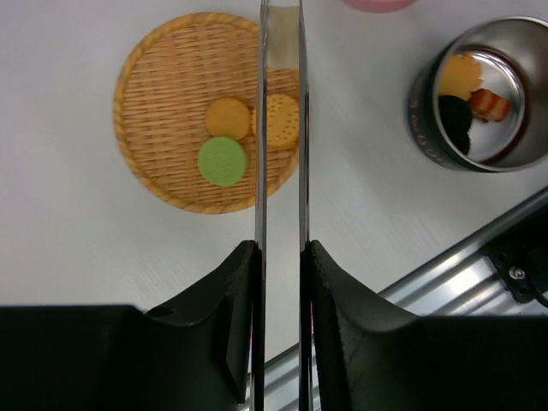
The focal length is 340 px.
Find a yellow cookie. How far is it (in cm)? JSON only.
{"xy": [227, 115], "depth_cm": 30.4}
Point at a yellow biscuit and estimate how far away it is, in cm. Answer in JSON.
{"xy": [459, 80], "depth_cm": 29.3}
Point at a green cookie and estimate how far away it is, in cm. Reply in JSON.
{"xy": [221, 157], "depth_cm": 30.1}
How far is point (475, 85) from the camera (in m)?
0.30
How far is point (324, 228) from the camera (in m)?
0.33
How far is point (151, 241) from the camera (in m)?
0.33
